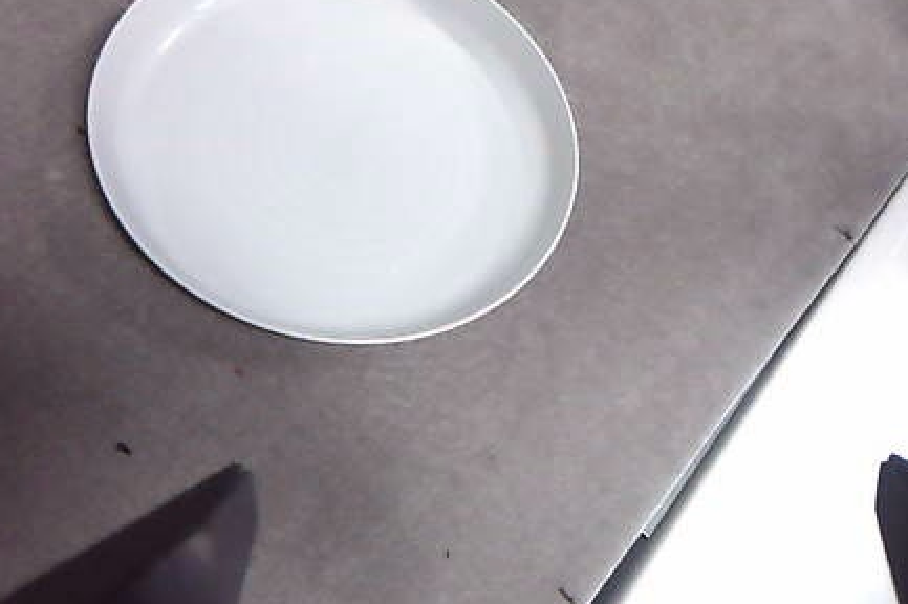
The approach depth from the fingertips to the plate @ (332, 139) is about 0.274 metres.
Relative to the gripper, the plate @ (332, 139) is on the left.
